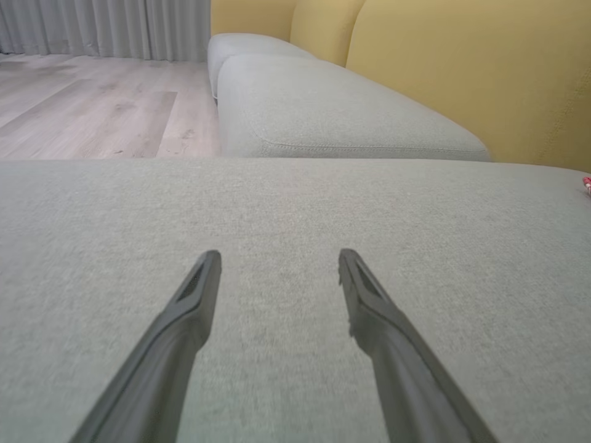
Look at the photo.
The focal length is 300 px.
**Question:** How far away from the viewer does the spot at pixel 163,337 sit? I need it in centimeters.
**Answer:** The depth is 6.6 centimeters.

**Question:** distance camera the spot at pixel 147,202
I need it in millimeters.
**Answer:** Depth: 251 millimeters.

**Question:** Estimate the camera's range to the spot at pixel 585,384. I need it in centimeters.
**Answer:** Roughly 16.3 centimeters.

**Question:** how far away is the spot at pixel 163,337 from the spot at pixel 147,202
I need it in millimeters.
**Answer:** ~212 millimeters

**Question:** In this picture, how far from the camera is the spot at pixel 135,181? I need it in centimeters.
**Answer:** Somewhere near 28.3 centimeters.

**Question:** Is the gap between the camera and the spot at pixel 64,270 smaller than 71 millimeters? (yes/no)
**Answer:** No.

